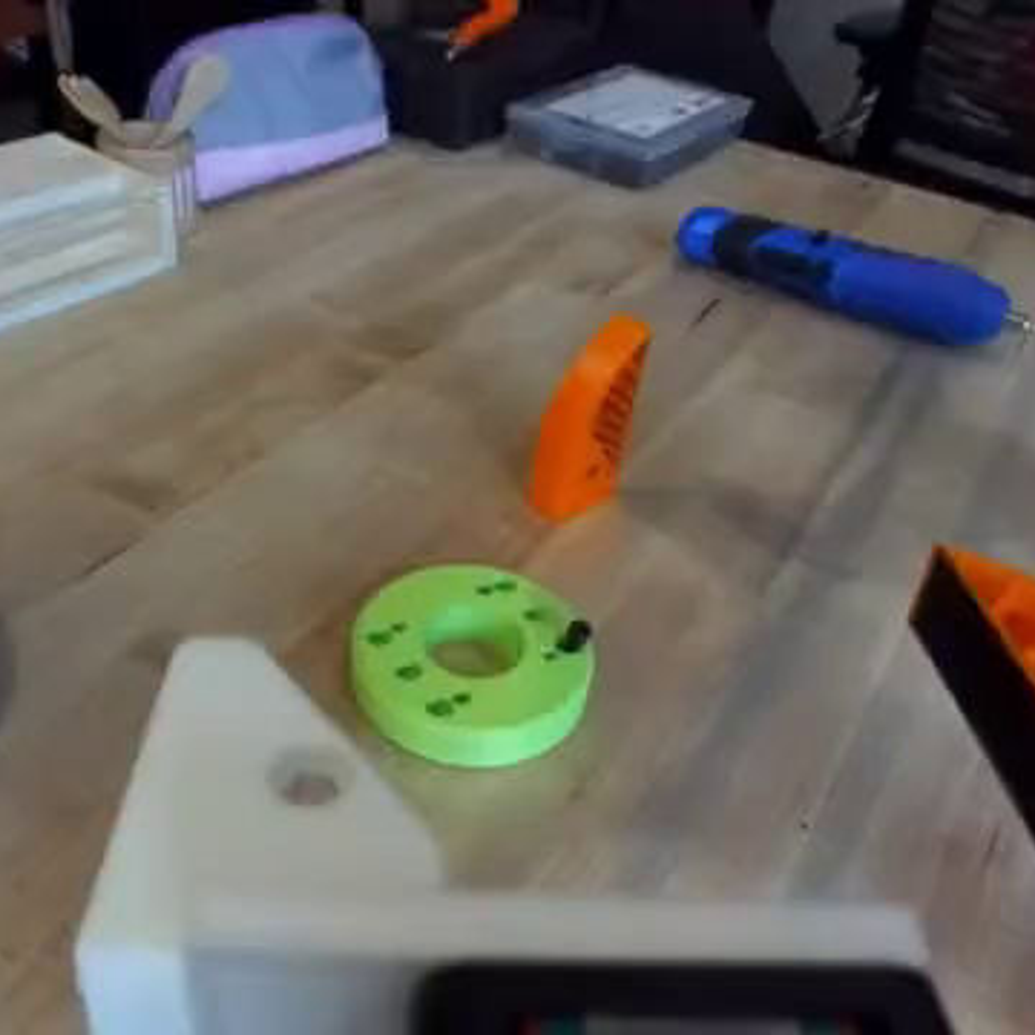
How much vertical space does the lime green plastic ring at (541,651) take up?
22 mm
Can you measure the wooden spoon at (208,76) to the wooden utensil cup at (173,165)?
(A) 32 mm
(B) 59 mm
(B) 59 mm
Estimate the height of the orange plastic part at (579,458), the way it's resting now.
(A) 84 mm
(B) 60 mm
(A) 84 mm
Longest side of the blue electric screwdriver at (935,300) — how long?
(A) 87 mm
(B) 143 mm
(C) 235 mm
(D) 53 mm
(C) 235 mm
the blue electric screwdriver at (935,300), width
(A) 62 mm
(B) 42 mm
(B) 42 mm
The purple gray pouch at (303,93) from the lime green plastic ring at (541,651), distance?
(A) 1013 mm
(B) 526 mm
(B) 526 mm
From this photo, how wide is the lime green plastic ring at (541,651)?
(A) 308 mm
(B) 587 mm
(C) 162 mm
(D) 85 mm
(D) 85 mm
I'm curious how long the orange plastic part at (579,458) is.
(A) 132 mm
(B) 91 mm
(B) 91 mm
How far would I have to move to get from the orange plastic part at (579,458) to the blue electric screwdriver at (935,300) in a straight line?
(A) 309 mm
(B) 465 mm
(A) 309 mm
